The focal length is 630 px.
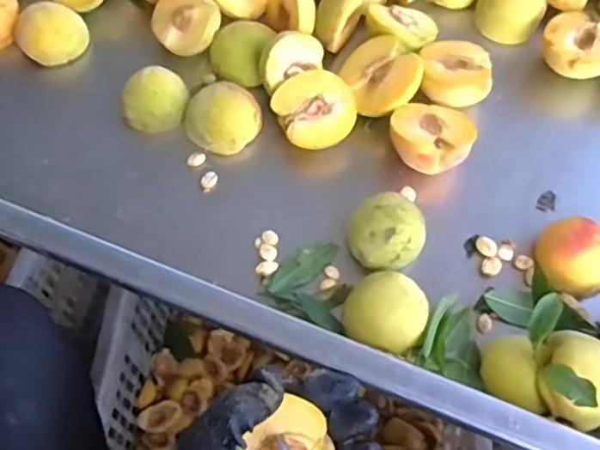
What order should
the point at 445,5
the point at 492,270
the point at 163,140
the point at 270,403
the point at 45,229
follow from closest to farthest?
the point at 270,403, the point at 45,229, the point at 492,270, the point at 163,140, the point at 445,5

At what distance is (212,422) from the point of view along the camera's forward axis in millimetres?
356

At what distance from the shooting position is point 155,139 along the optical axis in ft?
1.756

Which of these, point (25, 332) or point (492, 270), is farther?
point (492, 270)

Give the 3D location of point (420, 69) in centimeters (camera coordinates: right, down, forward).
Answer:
(9.9, -12.7, 51.6)

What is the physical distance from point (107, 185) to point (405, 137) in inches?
9.47

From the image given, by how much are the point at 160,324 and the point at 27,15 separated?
14.79 inches

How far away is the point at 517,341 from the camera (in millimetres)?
428

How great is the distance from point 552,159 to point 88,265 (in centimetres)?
38.1

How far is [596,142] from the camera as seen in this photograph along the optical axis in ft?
1.773

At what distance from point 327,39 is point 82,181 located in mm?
240

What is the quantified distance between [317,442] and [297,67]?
300mm

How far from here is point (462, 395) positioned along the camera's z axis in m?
0.390

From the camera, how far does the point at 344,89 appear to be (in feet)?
1.690

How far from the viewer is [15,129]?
1.759 ft

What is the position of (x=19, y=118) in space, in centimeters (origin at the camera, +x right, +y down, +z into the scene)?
(-24.1, -9.2, 54.2)

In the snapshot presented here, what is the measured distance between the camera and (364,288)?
45.1 cm

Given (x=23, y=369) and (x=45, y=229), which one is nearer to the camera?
(x=23, y=369)

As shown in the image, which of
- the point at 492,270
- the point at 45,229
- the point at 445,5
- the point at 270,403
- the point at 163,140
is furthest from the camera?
the point at 445,5

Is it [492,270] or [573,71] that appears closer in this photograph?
[492,270]

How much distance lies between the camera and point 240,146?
51.7cm

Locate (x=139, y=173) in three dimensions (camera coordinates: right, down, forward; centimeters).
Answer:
(-13.1, -4.2, 51.4)

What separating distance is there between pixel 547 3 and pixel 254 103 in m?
0.293
